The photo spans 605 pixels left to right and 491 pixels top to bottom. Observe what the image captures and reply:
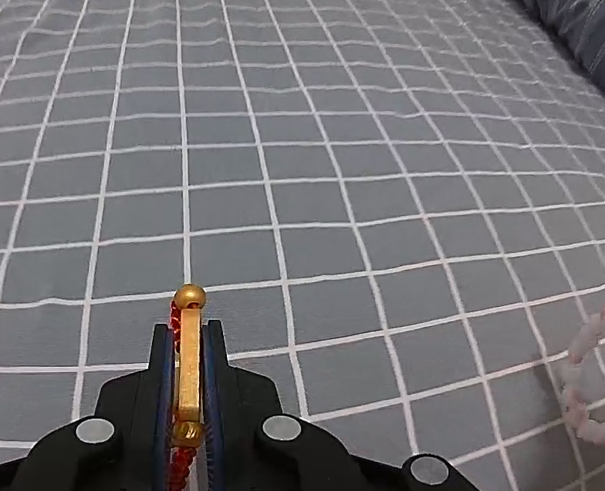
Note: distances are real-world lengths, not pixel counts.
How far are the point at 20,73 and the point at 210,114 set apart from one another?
171 millimetres

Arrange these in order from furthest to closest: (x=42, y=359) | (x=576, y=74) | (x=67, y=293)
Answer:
1. (x=576, y=74)
2. (x=67, y=293)
3. (x=42, y=359)

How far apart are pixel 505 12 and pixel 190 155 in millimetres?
571

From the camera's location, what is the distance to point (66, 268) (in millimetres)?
224

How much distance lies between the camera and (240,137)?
31.7cm

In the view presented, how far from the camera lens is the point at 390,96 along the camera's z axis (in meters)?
0.39

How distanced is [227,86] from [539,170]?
0.27m

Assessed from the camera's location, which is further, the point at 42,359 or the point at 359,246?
the point at 359,246

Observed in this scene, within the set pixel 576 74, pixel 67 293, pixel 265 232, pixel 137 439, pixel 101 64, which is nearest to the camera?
pixel 137 439

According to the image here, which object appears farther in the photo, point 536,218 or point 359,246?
point 536,218

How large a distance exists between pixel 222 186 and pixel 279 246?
0.06 meters

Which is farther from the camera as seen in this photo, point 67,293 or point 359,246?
point 359,246

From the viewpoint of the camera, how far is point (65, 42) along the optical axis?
0.36 meters

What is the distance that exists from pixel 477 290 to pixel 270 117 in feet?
0.62

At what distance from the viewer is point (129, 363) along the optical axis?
199 millimetres

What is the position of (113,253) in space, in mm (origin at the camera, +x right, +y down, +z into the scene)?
(-99, 5, 236)

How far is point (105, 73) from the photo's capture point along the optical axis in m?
0.34

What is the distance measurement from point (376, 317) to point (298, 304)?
1.65 inches

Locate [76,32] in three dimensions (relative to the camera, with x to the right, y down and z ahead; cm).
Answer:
(-20.2, -20.2, 37.4)

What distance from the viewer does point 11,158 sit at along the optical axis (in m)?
0.27

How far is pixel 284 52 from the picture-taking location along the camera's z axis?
0.41m

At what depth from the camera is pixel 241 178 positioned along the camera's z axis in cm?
29.0

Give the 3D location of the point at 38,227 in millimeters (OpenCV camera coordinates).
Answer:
(-147, -9, 236)
